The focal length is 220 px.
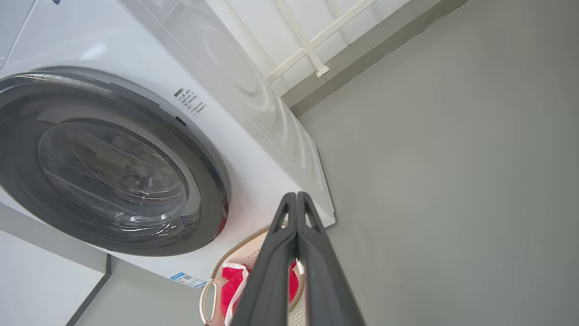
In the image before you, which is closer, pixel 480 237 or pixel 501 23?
pixel 480 237

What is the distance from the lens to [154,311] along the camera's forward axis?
100.3 cm

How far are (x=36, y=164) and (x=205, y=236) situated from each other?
0.39 m

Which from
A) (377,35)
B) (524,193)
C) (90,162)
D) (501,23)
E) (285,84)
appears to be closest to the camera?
(524,193)

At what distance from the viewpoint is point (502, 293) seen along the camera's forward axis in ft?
1.20

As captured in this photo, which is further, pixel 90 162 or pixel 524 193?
pixel 90 162

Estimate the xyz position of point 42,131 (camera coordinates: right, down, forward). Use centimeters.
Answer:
(-45.8, -9.3, 39.5)

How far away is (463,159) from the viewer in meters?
0.55

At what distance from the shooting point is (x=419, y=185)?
0.59 meters

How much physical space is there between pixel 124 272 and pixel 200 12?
5.708 feet

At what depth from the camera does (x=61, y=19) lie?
302 mm

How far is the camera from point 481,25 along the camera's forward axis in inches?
31.94

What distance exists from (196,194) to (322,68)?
3.624ft

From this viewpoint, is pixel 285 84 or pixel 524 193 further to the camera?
pixel 285 84

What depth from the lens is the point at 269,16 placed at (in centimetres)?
117.9

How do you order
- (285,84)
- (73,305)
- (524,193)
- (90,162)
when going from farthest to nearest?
(73,305), (285,84), (90,162), (524,193)

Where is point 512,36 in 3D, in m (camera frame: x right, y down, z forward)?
(0.737, -0.475, 0.682)

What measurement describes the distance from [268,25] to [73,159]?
1.15 m

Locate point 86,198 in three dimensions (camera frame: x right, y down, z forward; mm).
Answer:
(-516, 43, 556)

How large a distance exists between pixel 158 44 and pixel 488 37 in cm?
105.0

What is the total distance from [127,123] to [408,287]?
0.63 meters

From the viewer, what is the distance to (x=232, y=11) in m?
1.15

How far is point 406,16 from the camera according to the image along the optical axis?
1084 mm
